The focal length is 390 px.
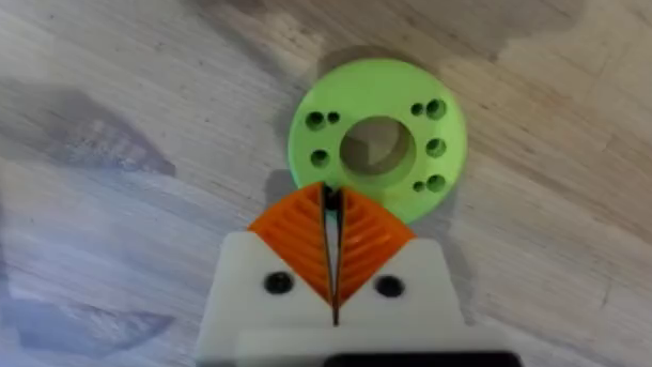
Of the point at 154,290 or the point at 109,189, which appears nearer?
the point at 109,189

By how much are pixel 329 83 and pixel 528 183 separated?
0.13m

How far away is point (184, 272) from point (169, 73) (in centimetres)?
12.0

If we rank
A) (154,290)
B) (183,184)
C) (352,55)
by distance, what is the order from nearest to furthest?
1. (352,55)
2. (183,184)
3. (154,290)

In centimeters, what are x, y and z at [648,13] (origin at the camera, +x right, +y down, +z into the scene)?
(15.5, -8.2, 18.7)

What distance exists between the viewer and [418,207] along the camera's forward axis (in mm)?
205

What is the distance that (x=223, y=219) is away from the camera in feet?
0.75

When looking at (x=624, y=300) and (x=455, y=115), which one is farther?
(x=624, y=300)

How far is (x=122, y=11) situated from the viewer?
0.613 ft

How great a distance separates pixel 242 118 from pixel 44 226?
0.14 metres

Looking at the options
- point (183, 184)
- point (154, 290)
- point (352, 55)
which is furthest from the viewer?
point (154, 290)

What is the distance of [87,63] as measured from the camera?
196 mm

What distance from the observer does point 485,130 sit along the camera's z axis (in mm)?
209

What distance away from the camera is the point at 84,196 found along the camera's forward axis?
22.4cm

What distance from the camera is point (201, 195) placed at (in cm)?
22.4

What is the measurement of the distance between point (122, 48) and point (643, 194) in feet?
0.97

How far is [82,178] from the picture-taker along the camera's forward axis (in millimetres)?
220

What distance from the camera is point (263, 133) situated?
0.687ft

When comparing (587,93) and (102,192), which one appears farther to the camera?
(102,192)

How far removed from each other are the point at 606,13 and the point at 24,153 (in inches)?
12.15

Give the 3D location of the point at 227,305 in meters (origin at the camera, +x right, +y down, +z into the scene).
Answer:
(-0.032, 0.039, 0.126)

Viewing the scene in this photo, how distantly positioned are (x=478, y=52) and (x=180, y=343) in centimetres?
25.7

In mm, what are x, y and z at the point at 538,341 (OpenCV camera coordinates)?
(144, 108, 266)
